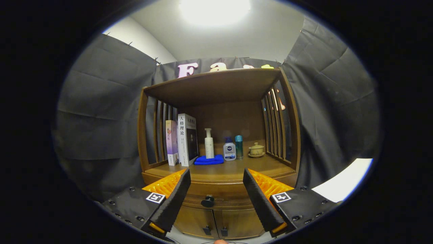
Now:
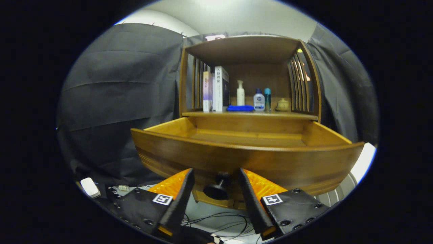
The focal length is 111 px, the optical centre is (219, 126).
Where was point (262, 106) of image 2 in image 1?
[233, 156]
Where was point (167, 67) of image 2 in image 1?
[135, 103]
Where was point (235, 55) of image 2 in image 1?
[202, 96]
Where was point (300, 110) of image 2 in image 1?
[275, 155]
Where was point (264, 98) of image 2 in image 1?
[235, 146]
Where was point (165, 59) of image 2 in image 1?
[134, 92]
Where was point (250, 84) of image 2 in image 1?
[220, 127]
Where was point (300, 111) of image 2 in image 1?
[276, 157]
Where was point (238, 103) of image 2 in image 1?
[207, 155]
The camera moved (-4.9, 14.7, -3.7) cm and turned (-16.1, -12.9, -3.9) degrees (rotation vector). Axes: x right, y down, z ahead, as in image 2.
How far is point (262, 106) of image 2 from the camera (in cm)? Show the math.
Same point in image 1: (233, 156)
Lens distortion: too large to triangulate
Estimated depth ≈ 55.7 cm
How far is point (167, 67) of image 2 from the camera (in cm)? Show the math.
Same point in image 1: (135, 103)
Lens distortion: too large to triangulate
Estimated depth ≈ 93.2 cm
